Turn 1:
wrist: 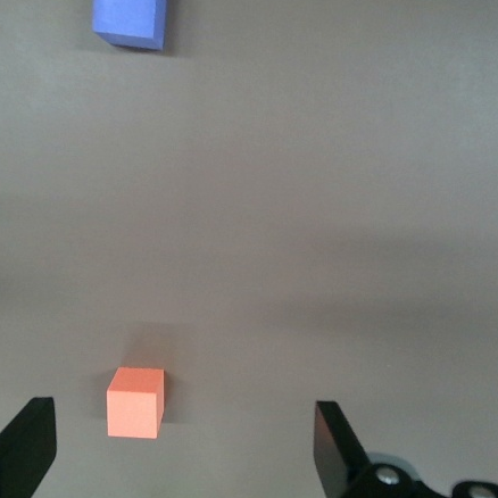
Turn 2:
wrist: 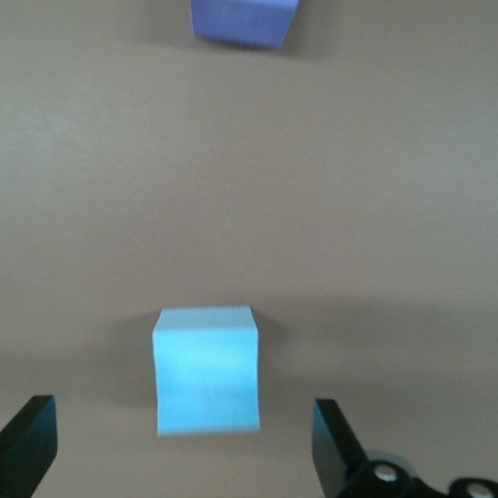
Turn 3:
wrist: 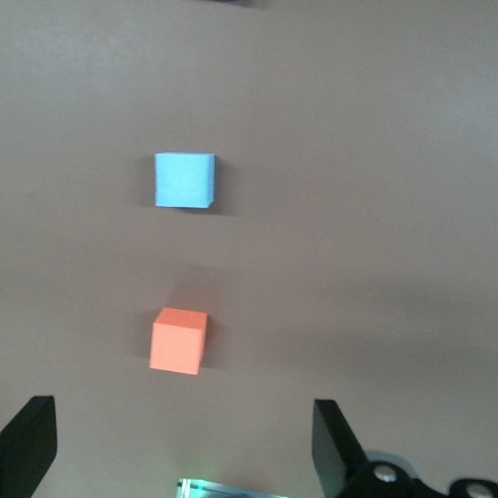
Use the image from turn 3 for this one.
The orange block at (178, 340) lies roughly 39.9 cm from the fingertips.
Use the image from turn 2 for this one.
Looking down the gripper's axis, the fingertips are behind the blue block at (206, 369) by 8.6 cm.
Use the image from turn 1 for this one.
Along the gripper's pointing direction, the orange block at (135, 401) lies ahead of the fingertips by 35.1 cm.
